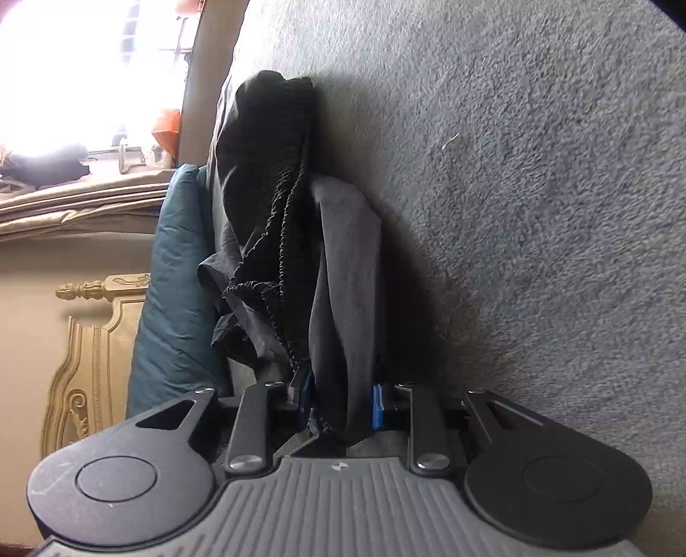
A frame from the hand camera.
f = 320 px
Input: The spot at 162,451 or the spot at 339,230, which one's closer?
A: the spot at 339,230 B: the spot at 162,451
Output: B
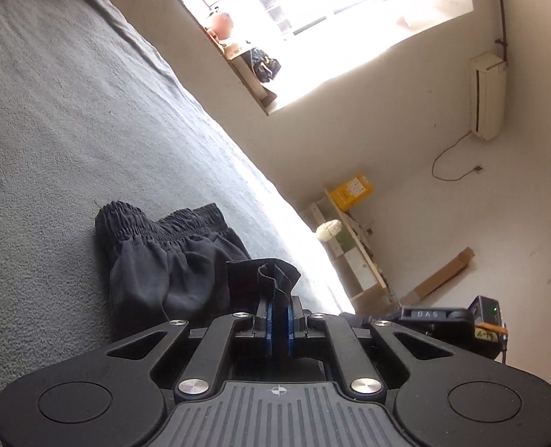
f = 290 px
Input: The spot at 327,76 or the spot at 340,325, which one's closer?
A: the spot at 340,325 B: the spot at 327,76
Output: A
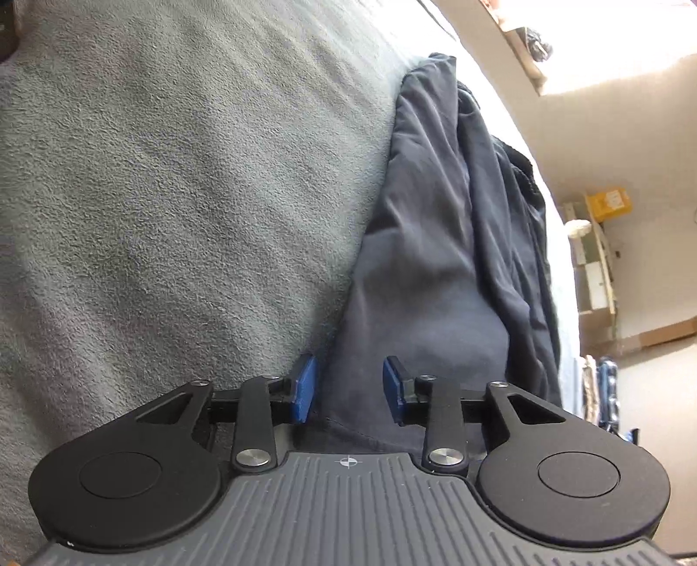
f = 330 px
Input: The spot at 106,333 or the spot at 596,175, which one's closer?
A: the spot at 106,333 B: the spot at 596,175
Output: A
